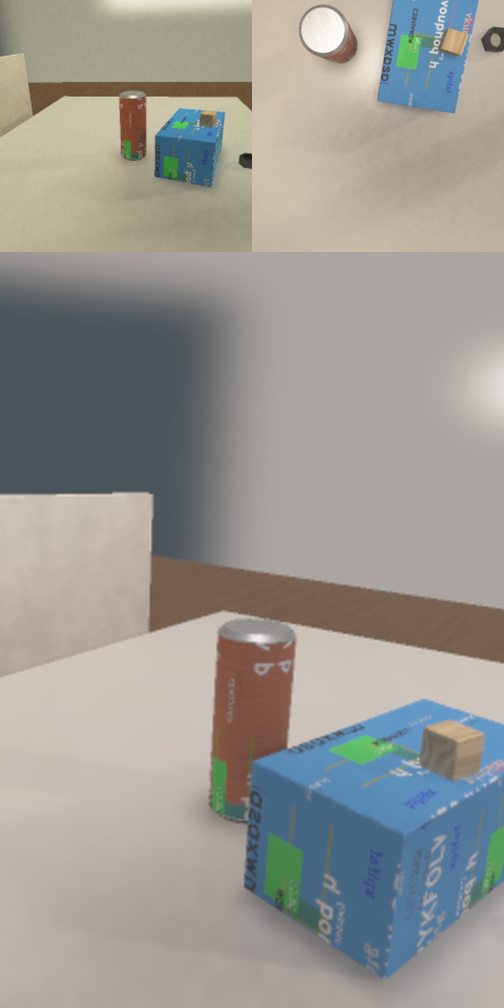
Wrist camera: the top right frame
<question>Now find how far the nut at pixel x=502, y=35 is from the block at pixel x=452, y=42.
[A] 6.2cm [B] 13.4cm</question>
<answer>[B] 13.4cm</answer>
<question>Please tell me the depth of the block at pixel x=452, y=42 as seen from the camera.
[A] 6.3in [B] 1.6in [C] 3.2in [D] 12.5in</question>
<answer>[D] 12.5in</answer>
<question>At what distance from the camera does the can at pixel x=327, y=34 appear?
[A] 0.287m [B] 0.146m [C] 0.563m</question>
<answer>[A] 0.287m</answer>
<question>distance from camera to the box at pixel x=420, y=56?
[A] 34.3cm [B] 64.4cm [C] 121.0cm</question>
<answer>[A] 34.3cm</answer>
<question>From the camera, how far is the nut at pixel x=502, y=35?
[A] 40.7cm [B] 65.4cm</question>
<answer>[A] 40.7cm</answer>
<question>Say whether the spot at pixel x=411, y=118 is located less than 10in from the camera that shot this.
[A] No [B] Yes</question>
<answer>[A] No</answer>
